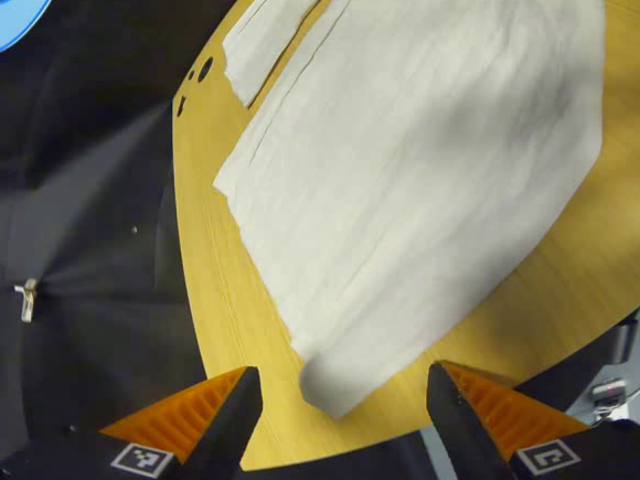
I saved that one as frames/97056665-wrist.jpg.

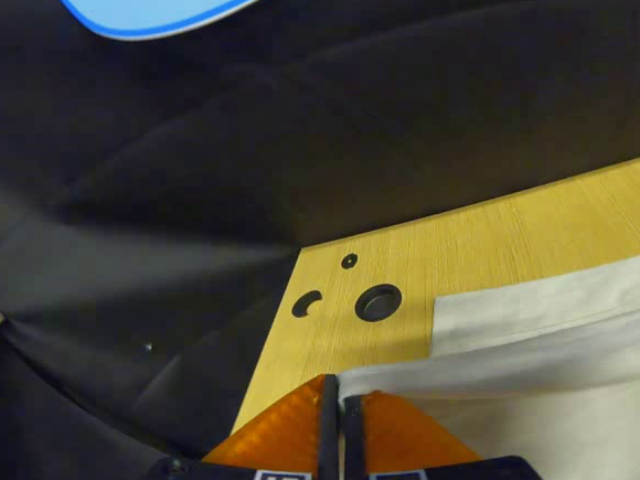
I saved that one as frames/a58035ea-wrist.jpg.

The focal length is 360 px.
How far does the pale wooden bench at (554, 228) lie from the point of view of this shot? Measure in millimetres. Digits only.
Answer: 320
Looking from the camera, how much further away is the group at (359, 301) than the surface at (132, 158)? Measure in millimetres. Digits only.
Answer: 66
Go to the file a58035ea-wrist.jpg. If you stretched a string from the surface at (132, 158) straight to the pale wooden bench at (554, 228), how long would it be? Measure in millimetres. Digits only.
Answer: 459
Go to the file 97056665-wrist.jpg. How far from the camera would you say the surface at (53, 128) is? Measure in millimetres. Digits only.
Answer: 520
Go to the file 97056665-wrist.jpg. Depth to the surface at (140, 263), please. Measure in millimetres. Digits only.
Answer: 707
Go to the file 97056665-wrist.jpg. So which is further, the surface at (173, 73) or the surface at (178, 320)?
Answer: surface at (178, 320)
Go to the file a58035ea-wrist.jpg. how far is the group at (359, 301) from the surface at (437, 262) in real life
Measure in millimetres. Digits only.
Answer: 102
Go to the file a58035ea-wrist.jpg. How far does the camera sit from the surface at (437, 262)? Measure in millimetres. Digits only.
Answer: 378
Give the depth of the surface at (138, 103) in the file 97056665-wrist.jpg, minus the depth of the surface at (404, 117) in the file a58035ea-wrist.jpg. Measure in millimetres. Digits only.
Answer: 351
